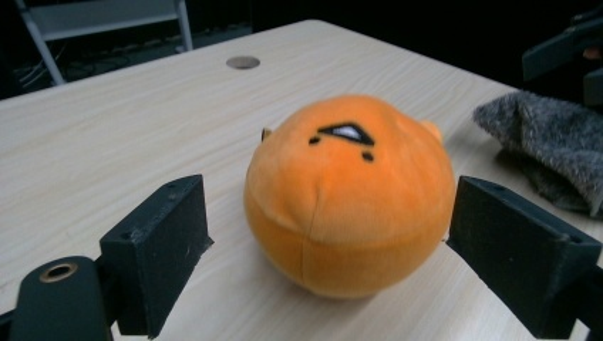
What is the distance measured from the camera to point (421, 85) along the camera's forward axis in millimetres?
430

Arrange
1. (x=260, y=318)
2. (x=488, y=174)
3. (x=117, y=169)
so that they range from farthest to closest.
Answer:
(x=488, y=174) > (x=117, y=169) > (x=260, y=318)

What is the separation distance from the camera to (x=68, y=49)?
1909mm

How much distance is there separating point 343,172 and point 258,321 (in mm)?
112

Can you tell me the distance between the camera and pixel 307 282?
0.155 m

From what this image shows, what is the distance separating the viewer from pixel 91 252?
0.215m

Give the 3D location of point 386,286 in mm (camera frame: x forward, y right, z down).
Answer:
(157, 43, 59)

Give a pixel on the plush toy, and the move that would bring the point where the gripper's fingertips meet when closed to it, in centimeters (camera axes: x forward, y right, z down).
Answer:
(349, 185), offset (2.4, 1.2, -0.1)

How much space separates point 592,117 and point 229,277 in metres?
0.321

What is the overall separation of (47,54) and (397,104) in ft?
6.172

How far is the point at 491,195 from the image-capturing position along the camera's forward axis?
71 millimetres

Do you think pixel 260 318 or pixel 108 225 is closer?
pixel 260 318

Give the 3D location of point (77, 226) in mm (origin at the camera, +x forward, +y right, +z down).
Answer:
(230, -168, 42)

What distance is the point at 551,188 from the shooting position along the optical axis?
0.271 metres

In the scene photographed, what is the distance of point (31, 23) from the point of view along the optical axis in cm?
145.9

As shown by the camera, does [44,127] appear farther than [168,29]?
No

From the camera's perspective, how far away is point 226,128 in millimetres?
332

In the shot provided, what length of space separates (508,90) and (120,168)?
1.636 ft
